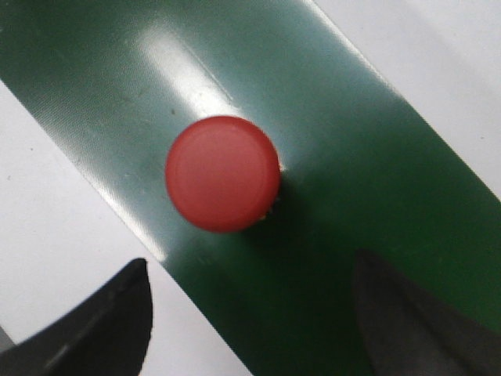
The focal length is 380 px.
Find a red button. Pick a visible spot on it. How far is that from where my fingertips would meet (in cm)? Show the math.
Where the fingertips would meet: pixel (257, 284), depth: about 11.7 cm
Red button: pixel (221, 166), depth: about 10.5 cm
Forward = object depth - fingertip depth = 10.5 - 11.7 = -1.2 cm
Right of the fingertips: about -1.0 cm
Down from the fingertips: about -3.5 cm
Total distance = sqrt(forward^2 + right^2 + down^2) = sqrt((-1.2)^2 + (-1.0)^2 + (-3.5)^2) = 3.8 cm
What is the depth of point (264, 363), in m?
0.196
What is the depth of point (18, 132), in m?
0.280
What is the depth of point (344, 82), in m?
0.196
